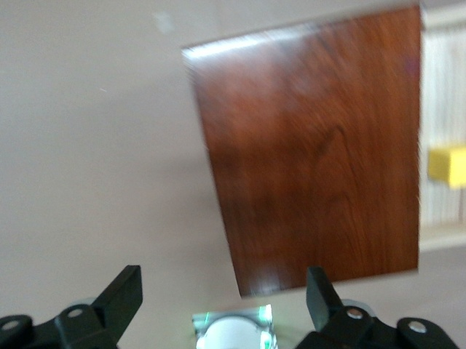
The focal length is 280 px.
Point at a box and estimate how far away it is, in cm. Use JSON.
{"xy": [314, 159], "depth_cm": 34.4}
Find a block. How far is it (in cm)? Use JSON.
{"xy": [448, 166], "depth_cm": 41.6}
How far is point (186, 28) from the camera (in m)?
0.489
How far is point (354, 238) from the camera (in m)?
0.378
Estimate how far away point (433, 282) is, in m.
0.642
